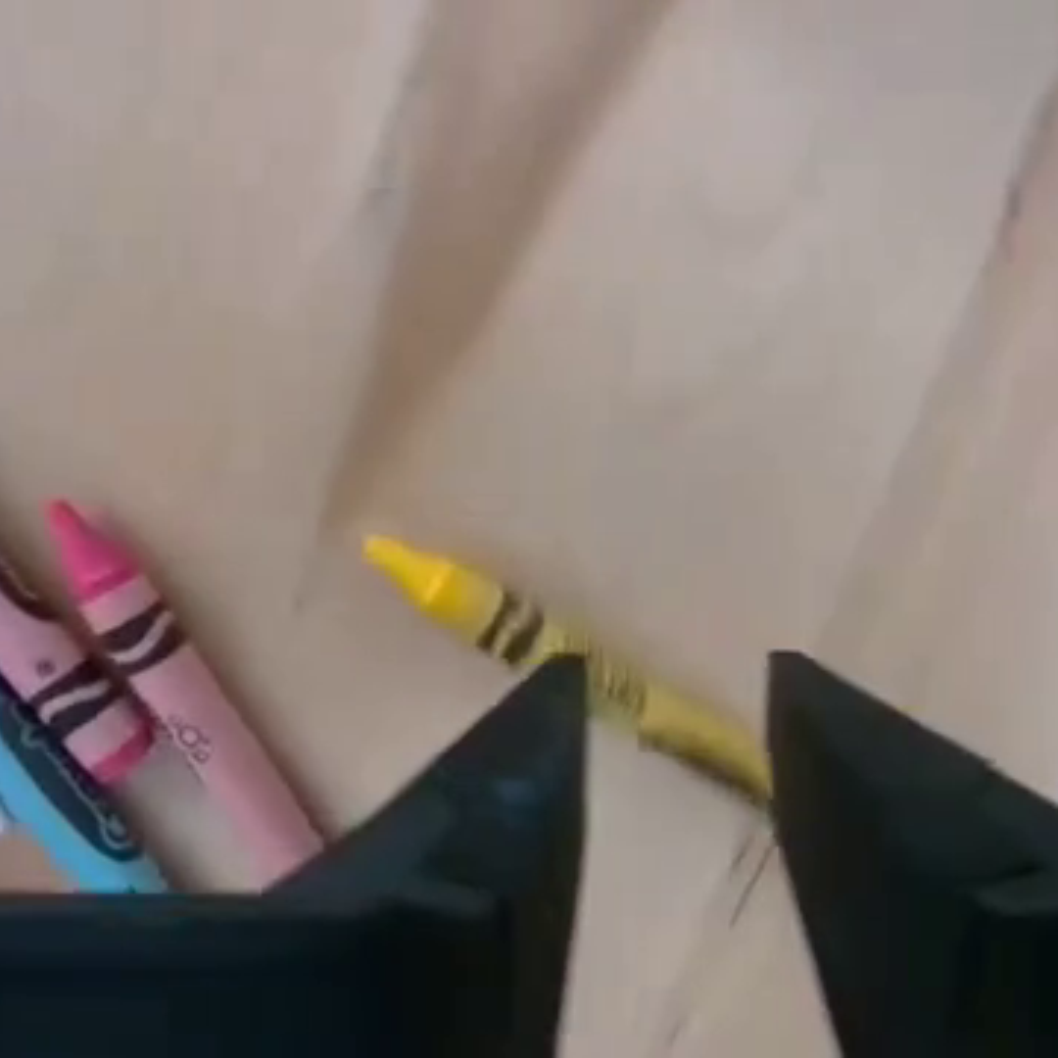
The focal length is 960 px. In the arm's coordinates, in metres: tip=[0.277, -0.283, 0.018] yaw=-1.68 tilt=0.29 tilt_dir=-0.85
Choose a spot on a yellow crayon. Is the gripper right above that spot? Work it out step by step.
Yellow crayon: at (686, 730)
Where the gripper would land: (625, 639)
Offset right in the picture ≈ 0.010 m
Offset up in the picture ≈ -0.015 m
Picture right, in the arm's axes = (cos(yaw), sin(yaw)) = (cos(-1.68), sin(-1.68)) = (-0.109, -0.994)
Picture up, in the arm's axes = (-sin(yaw), cos(yaw)) = (0.994, -0.109)
Move = offset right × picture right + offset up × picture up = 0.010 × (-0.109, -0.994) + (-0.015) × (0.994, -0.109) = (-0.016, -0.008) m
New position = tip + move = (0.277, -0.283) + (-0.016, -0.008) = (0.261, -0.291) m
Length of the move = √((-0.016)² + (-0.008)²) = 0.018 m
Lined up (within 0.02 m)? 0.018 < 0.02, so yes
